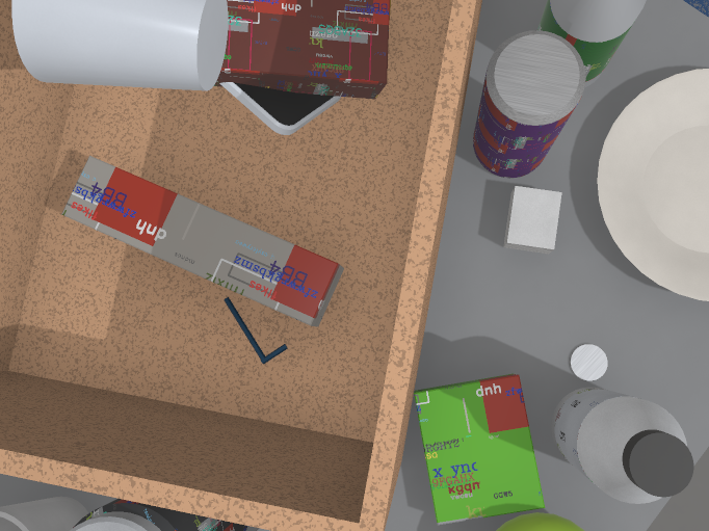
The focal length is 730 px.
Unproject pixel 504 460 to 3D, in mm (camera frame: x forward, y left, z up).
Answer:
(468, -97, -126)

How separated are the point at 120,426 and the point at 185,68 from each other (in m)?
0.193

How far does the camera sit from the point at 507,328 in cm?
50.3

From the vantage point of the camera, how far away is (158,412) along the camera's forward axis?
46.9 cm

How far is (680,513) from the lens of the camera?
4.332 feet

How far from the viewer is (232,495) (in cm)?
29.5

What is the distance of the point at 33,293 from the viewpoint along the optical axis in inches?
21.20

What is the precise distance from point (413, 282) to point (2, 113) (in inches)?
12.88

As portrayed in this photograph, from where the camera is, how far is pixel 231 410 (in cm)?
51.4

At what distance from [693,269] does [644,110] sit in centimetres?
11.4

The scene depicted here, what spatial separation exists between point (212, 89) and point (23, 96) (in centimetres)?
12.7

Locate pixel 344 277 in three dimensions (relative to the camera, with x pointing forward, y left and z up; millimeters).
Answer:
(516, 7, -9)

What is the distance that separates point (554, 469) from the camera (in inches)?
19.29

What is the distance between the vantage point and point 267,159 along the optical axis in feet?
1.742

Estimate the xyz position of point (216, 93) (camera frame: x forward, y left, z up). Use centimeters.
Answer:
(54.1, 10.2, 12.8)

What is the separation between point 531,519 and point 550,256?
0.176 m

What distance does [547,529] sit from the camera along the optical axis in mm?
434
